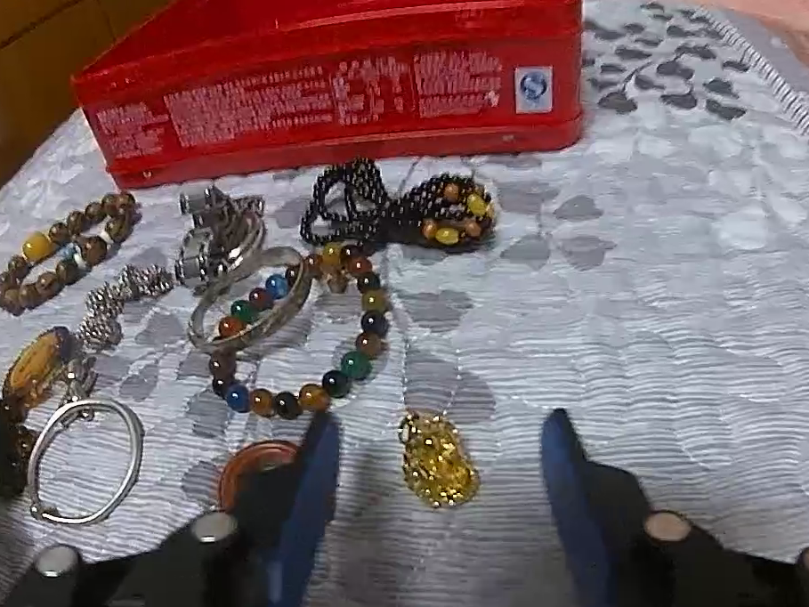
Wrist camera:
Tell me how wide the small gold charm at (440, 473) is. 1.6 centimeters wide.
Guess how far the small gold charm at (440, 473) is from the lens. The camera is 12.6 centimeters from the small gold charm at (440, 473).
